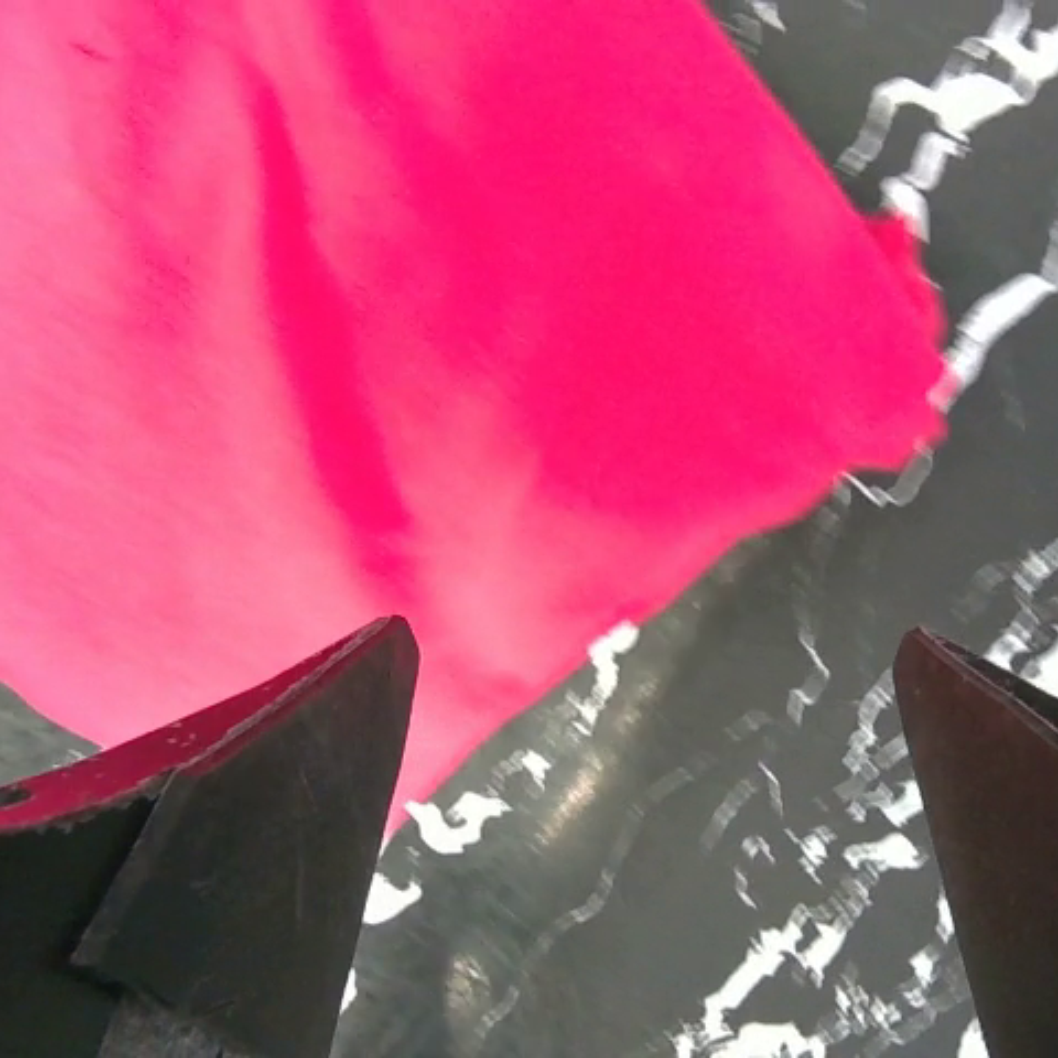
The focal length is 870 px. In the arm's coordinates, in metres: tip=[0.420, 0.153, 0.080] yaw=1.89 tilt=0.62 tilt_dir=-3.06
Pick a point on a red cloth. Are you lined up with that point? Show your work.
Red cloth: at (455, 314)
Going straight down, the gripper lands at: (610, 559)
Error right in the picture ≈ -0.032 m
Error up in the picture ≈ 0.056 m
Picture right, in the arm's axes = (cos(yaw), sin(yaw)) = (cos(1.89), sin(1.89)) = (-0.314, 0.949)
Picture up, in the arm's axes = (-sin(yaw), cos(yaw)) = (-0.949, -0.314)
Move = error right × picture right + error up × picture up = -0.032 × (-0.314, 0.949) + 0.056 × (-0.949, -0.314) = (-0.043, -0.048) m
Goal = tip + move = (0.420, 0.153) + (-0.043, -0.048) = (0.377, 0.105) m
Distance to move = √((-0.043)² + (-0.048)²) = 0.064 m
Lined up (within 0.02 m)? 0.064 ≥ 0.02, so no
